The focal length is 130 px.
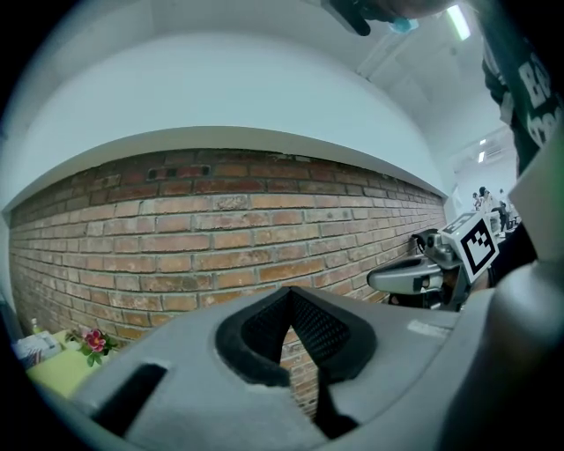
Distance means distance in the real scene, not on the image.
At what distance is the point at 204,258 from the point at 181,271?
0.08 m

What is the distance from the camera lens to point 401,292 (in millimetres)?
137

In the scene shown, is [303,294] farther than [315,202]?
No

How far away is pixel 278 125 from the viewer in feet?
1.11

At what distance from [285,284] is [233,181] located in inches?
14.79

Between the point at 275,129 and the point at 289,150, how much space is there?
109 mm

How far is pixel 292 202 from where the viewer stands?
1.532ft

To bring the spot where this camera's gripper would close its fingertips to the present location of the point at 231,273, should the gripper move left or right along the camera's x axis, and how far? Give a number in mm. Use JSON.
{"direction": "left", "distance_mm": 166}

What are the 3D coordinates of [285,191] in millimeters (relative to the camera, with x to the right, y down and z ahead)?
(3, -115, 466)

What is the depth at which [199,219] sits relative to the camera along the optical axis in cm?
35.9

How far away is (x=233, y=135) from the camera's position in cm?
32.5

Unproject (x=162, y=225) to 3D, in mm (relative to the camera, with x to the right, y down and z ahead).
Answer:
(-369, 7, 317)

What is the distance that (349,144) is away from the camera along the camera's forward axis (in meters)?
0.43

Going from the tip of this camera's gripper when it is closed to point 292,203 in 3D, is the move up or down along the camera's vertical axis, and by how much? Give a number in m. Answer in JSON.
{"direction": "up", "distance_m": 0.127}

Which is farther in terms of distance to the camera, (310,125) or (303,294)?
(310,125)

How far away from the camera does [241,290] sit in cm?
36.1

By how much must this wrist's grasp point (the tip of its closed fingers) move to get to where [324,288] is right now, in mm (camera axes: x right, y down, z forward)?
(137, 185, 338)

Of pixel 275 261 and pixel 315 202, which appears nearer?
pixel 275 261

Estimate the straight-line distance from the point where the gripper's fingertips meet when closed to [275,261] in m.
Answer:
0.31

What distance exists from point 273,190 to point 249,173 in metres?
0.10

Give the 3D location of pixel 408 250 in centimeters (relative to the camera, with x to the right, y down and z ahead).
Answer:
(81.7, 17.9, 68.6)

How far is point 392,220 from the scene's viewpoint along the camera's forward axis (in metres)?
0.66

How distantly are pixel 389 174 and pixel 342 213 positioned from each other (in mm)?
482

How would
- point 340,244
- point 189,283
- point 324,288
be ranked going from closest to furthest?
point 189,283
point 324,288
point 340,244

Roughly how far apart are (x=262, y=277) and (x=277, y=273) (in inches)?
1.93

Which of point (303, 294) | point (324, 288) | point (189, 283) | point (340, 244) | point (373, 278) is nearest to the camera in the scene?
point (303, 294)

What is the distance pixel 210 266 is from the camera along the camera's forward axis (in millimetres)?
345
